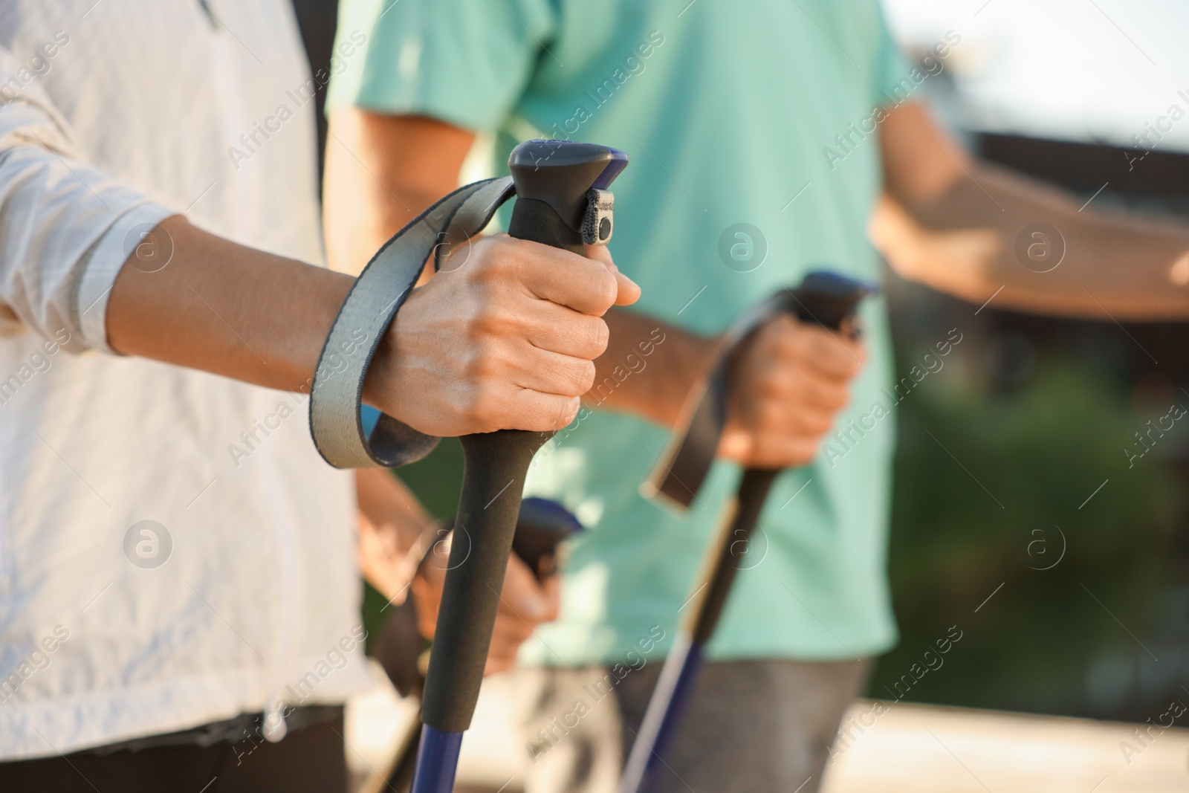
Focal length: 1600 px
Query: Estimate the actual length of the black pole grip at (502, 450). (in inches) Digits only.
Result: 10.2
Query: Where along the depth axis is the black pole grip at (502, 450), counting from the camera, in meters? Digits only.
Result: 0.688
